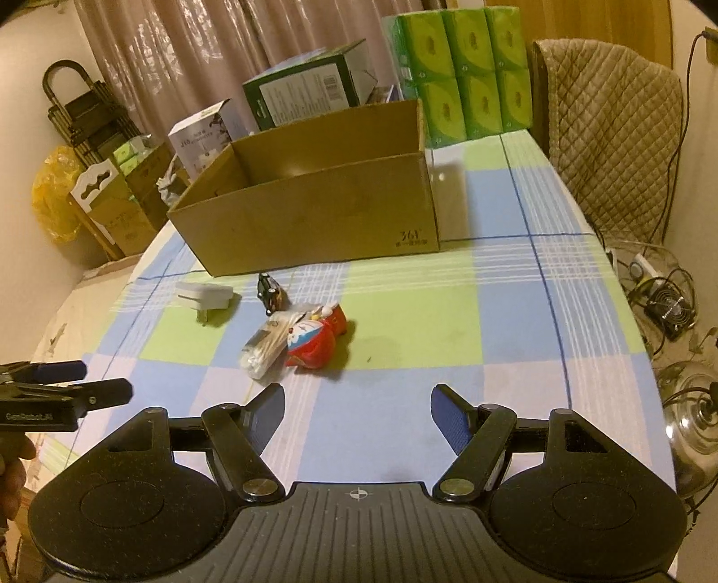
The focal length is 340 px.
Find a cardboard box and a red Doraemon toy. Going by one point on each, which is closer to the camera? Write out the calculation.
Cardboard box: pixel (332, 187), depth ≈ 32.8 cm
Red Doraemon toy: pixel (313, 337), depth ≈ 29.1 cm
Comparison: 29.1 < 32.8
Answer: red Doraemon toy
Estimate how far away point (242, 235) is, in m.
0.397
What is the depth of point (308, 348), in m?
0.290
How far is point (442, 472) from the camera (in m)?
0.225
